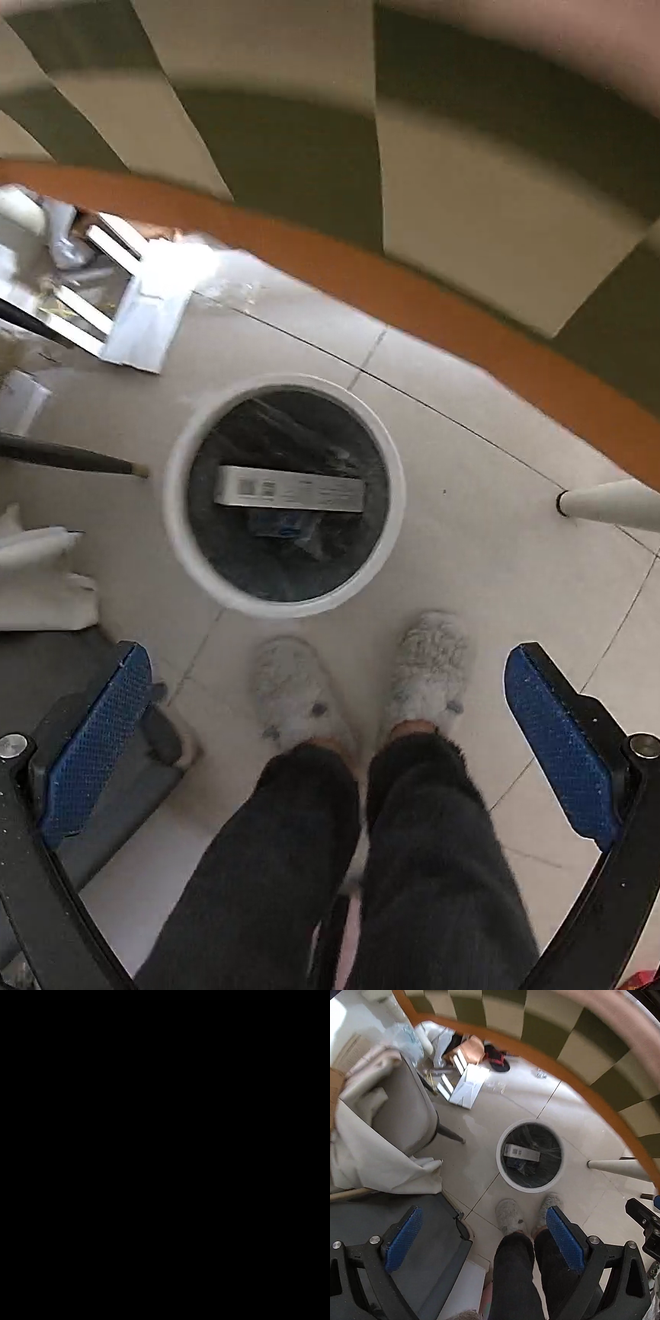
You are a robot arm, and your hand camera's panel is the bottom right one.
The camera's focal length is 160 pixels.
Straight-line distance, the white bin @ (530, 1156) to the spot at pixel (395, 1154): 19.7 in.
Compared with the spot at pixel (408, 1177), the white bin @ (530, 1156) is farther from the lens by 9.0 in.
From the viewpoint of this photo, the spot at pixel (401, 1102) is 14.3 in away.
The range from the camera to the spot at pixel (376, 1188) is 13.8 in.
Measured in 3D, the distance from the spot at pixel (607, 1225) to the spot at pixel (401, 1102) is 47.2 in.
